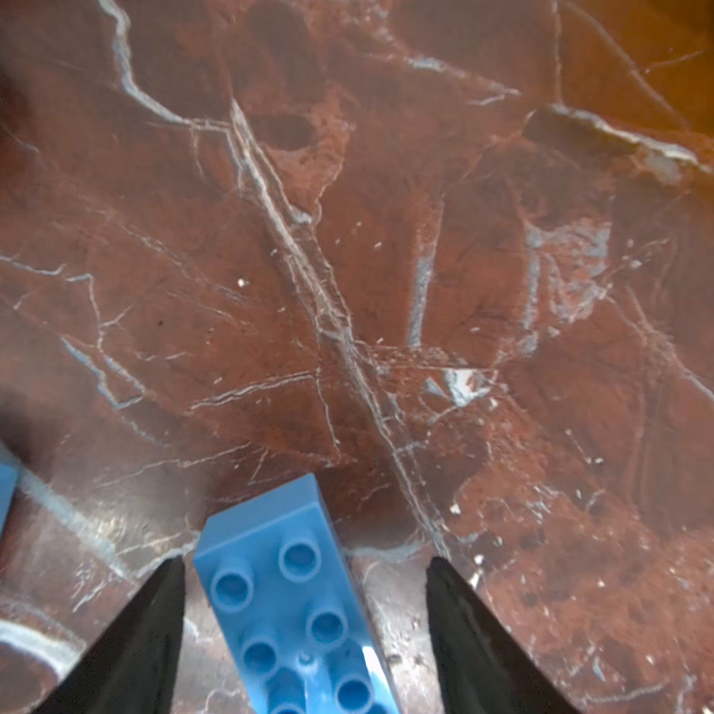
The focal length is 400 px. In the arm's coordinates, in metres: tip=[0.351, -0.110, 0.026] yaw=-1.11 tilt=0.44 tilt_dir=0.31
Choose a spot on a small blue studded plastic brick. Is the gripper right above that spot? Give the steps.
Small blue studded plastic brick: pixel (292, 617)
Going straight down, the gripper lands at: (303, 580)
Offset right in the picture: about -0.003 m
Offset up in the picture: about -0.005 m
Picture right, in the arm's axes = (cos(yaw), sin(yaw)) = (cos(-1.11), sin(-1.11)) = (0.445, -0.896)
Picture up, in the arm's axes = (-sin(yaw), cos(yaw)) = (0.896, 0.445)
Move = offset right * picture right + offset up * picture up = -0.003 * (0.445, -0.896) + (-0.005) * (0.896, 0.445) = (-0.006, 0.000) m
Goal = tip + move = (0.351, -0.110) + (-0.006, 0.000) = (0.345, -0.110) m
Length of the move = sqrt((-0.006)^2 + 0.000^2) = 0.006 m
Lined up (within 0.02 m)? 0.006 < 0.02, so yes
